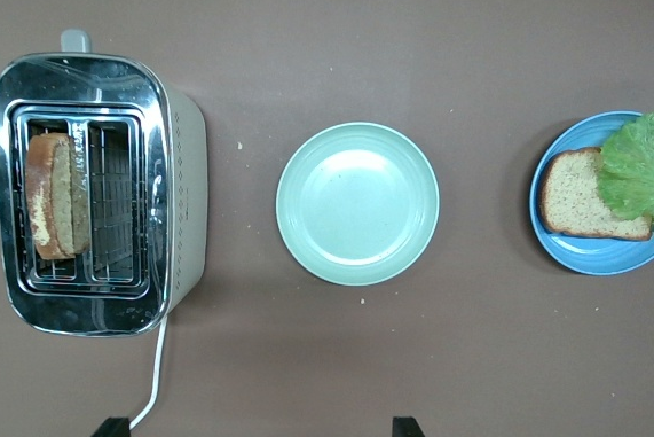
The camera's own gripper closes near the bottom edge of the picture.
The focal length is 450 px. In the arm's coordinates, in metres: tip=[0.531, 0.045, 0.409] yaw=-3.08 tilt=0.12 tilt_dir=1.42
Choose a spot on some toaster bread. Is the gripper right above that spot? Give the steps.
Toaster bread: at (55, 196)
Spot straight below the gripper: (291, 242)
Error right in the image ≈ -0.180 m
Error up in the image ≈ 0.074 m
Image right, in the arm's axes = (cos(yaw), sin(yaw)) = (cos(-3.08), sin(-3.08)) = (-0.998, -0.062)
Image up, in the arm's axes = (-sin(yaw), cos(yaw)) = (0.062, -0.998)
Move = error right × image right + error up × image up = -0.180 × (-0.998, -0.062) + 0.074 × (0.062, -0.998) = (0.184, -0.063) m
New position = tip + move = (0.531, 0.045) + (0.184, -0.063) = (0.715, -0.018) m
Distance to move = √(0.184² + (-0.063)²) = 0.194 m
Lined up (within 0.02 m)? 0.194 ≥ 0.02, so no
